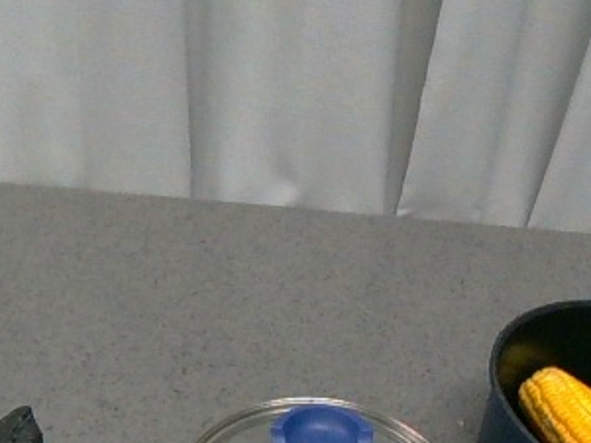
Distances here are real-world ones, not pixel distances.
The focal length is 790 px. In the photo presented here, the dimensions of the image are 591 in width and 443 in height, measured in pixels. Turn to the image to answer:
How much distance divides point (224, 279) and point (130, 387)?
0.481 ft

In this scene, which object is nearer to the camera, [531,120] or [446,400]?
[446,400]

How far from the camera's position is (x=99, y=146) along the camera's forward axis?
741 mm

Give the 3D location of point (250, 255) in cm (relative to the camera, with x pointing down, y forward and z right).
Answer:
(3.0, 67.4, -3.9)

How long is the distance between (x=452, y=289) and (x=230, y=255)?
0.189 m

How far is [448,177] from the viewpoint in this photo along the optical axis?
72.5cm

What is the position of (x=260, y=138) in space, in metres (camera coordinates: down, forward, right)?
(-0.075, 0.731, -0.033)

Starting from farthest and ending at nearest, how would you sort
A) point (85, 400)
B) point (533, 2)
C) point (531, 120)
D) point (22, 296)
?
point (531, 120) > point (533, 2) > point (22, 296) > point (85, 400)

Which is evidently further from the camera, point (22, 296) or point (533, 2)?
point (533, 2)

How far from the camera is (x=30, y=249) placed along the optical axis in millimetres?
660

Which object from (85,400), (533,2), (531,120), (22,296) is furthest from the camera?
(531,120)

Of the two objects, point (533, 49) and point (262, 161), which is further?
point (262, 161)

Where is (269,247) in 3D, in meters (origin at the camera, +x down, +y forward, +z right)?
(0.024, 0.686, -0.022)

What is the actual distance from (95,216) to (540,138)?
40.8 cm

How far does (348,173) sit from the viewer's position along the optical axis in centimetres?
73.2

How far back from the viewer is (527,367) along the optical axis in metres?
0.478

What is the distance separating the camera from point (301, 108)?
0.710m

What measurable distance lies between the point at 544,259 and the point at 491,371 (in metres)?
0.300

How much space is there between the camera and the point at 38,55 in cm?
70.5

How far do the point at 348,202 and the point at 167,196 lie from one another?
17.3cm

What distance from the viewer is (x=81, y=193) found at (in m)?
0.758

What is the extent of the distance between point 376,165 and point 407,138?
0.037 m

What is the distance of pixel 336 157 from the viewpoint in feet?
2.381
